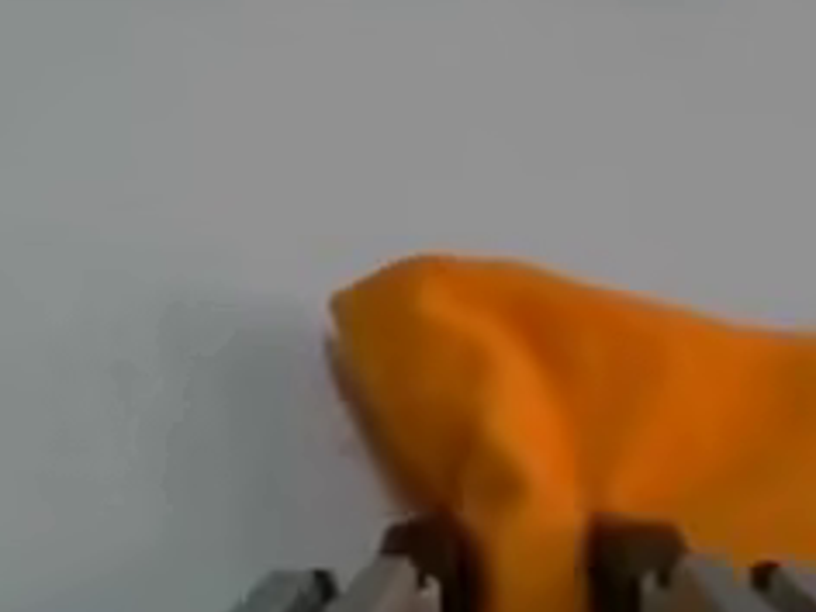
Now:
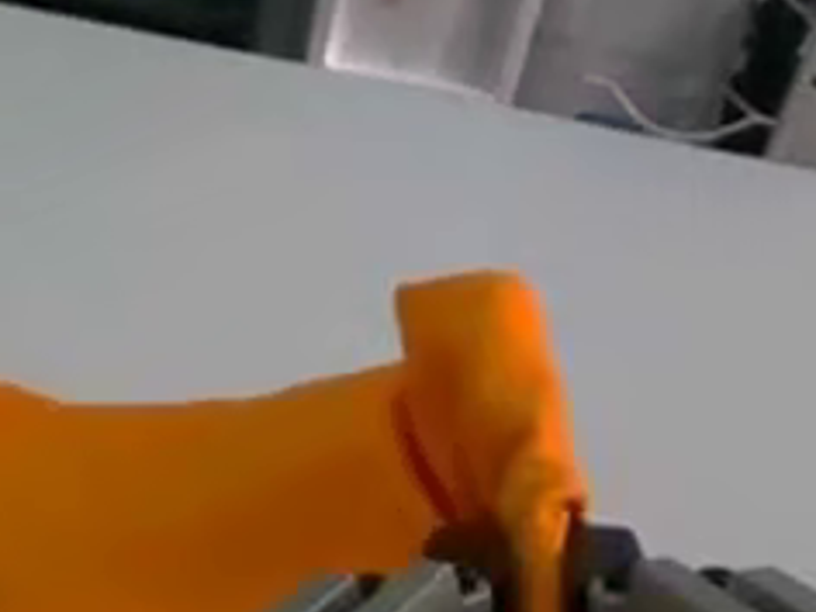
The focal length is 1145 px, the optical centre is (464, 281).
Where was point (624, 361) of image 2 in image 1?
out of view
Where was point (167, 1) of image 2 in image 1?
out of view
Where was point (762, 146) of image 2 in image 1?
out of view
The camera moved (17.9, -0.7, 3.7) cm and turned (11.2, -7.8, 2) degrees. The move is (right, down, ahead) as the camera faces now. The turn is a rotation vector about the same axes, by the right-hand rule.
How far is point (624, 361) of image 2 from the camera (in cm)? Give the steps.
Same point in image 1: out of view, so can't triangulate
Depth: about 41.5 cm
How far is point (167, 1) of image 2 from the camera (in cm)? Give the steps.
Same point in image 1: out of view, so can't triangulate
Depth: about 156.9 cm
